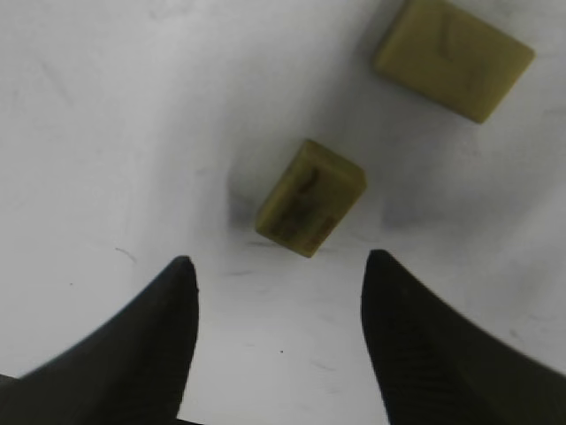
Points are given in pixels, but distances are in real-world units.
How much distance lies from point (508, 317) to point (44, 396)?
0.158 meters

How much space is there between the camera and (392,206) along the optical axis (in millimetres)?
144

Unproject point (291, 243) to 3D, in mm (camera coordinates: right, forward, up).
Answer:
(2, 140, -15)

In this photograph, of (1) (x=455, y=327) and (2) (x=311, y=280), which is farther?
(2) (x=311, y=280)

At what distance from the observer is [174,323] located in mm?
98

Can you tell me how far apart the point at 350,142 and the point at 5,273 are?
0.143 m

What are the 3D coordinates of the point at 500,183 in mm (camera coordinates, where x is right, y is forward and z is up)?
(67, 137, 4)

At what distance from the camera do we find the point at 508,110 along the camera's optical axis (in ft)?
0.412

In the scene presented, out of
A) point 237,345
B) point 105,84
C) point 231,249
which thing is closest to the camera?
point 105,84

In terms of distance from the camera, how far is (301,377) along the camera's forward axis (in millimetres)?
192

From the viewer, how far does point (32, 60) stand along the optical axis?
0.127 meters

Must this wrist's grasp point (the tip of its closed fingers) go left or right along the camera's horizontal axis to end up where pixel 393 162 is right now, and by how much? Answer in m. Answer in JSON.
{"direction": "right", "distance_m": 0.035}

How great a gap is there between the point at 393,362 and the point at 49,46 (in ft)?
0.407

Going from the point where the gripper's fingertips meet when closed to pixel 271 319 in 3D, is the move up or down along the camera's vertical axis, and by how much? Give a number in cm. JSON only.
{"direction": "down", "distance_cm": 2.4}

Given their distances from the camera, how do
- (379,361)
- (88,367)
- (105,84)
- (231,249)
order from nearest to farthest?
(88,367)
(379,361)
(105,84)
(231,249)

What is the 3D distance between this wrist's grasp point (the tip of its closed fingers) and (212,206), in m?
0.042

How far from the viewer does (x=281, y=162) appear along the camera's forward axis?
5.43 inches

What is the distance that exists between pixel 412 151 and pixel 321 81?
36 mm

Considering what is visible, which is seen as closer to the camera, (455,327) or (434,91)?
(455,327)

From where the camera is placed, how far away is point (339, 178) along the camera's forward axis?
0.417ft

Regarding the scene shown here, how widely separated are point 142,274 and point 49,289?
4.1 centimetres

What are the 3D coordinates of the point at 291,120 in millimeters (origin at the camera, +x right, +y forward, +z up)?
(2, 131, 23)

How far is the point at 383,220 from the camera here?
0.482 ft

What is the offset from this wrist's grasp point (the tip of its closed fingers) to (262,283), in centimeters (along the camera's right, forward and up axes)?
(-0.7, 4.4, -0.8)

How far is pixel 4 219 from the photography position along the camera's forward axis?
0.517 feet

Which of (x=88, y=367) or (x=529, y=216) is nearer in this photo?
(x=88, y=367)

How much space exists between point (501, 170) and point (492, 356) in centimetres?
7.9
